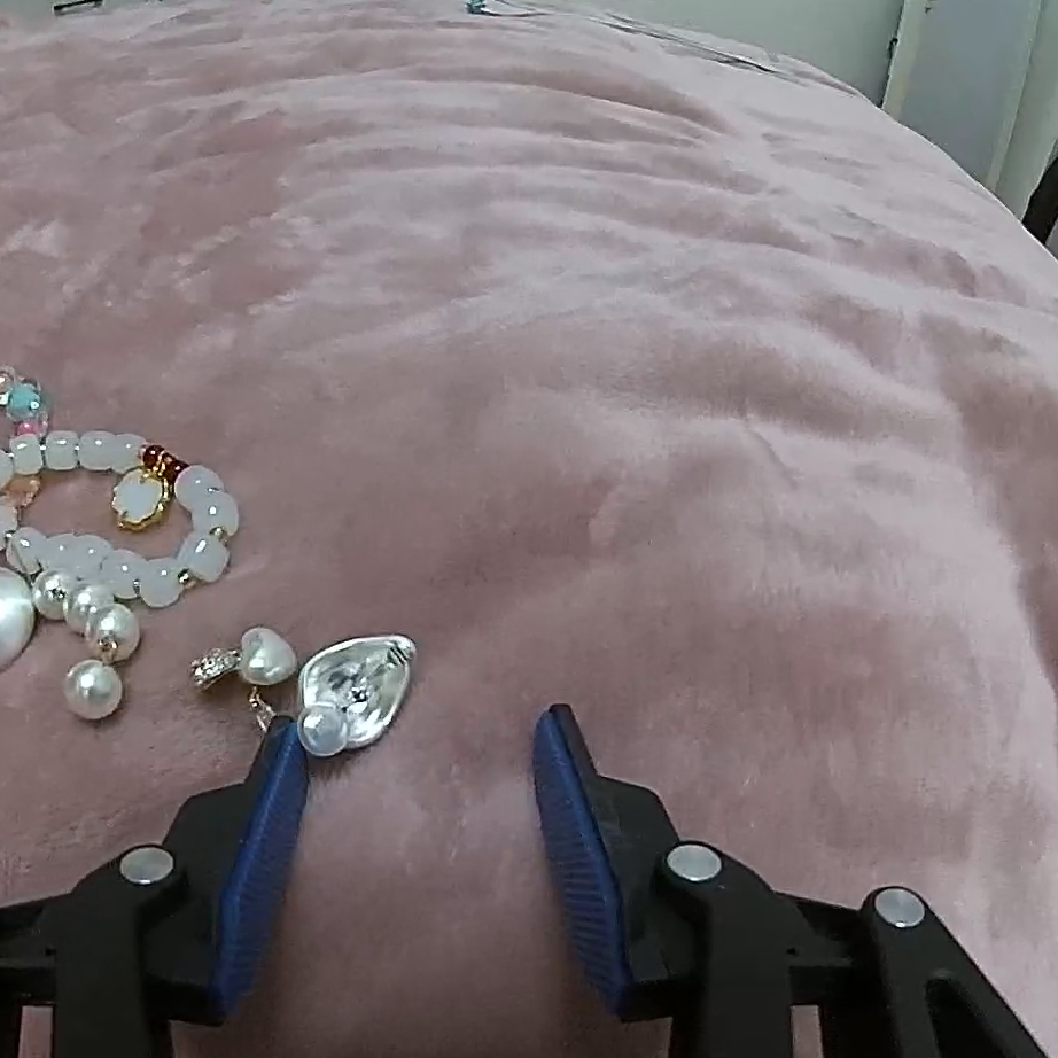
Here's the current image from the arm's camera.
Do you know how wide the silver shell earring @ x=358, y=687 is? 2.0 cm.
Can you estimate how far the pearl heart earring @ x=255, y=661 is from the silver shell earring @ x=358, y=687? 2.0 cm.
